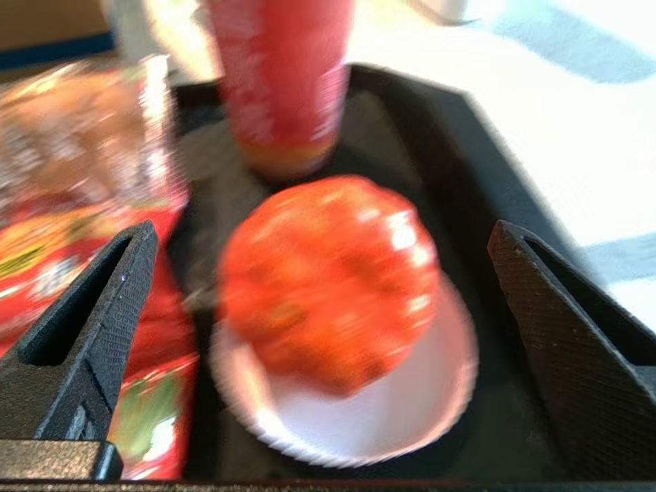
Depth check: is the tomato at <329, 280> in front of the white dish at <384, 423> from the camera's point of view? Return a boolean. true
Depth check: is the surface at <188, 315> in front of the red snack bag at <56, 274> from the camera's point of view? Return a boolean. false
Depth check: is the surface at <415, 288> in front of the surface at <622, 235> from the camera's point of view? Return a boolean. true
